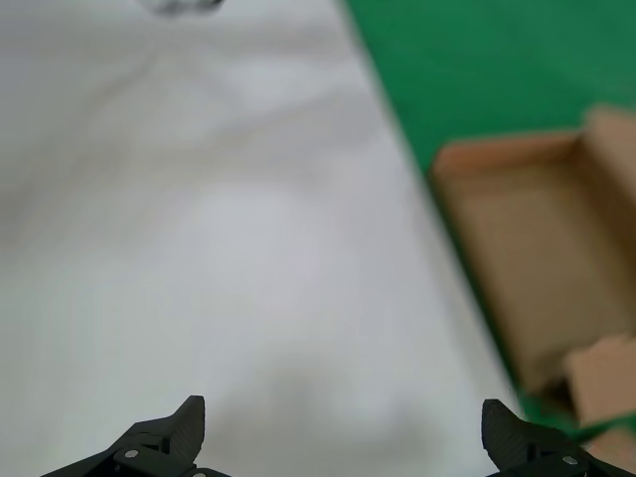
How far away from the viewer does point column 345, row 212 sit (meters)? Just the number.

0.401

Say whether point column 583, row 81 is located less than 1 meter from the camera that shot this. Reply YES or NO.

YES.

